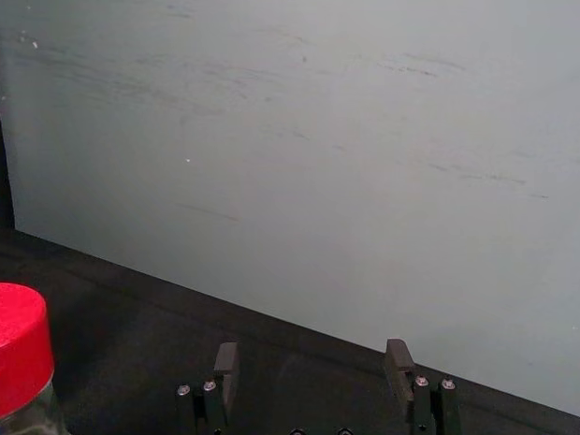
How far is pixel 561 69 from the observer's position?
0.486 metres

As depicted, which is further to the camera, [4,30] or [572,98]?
[4,30]

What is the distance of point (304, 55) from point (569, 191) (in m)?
0.436

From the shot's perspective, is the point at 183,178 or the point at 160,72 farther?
the point at 183,178

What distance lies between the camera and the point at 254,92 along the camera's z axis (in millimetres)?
591

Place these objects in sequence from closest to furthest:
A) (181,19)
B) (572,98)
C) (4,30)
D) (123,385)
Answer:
(123,385) < (572,98) < (181,19) < (4,30)

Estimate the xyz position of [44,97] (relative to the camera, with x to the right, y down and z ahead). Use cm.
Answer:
(-46.4, -22.7, 68.6)

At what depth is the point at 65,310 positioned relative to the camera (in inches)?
14.22

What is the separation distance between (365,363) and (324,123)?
35.8 centimetres

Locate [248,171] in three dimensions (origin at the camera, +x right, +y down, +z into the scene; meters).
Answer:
(-0.072, -0.080, 0.641)

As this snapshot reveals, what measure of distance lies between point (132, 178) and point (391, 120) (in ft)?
1.583

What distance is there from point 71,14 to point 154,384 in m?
0.630

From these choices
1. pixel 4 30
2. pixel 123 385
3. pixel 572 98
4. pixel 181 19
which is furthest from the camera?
pixel 4 30

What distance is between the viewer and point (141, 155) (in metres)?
0.679

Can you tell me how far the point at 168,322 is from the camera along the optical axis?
14.80 inches

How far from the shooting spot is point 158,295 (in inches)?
15.73

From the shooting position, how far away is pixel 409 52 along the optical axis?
1.707 ft

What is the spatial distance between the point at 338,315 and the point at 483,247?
28.0 centimetres

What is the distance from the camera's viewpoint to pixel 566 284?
1.898 ft

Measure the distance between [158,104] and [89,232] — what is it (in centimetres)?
32.9

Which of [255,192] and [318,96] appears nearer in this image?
[318,96]

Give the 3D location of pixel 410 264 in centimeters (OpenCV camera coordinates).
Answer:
(20.5, 8.0, 62.8)

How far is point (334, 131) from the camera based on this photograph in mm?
583
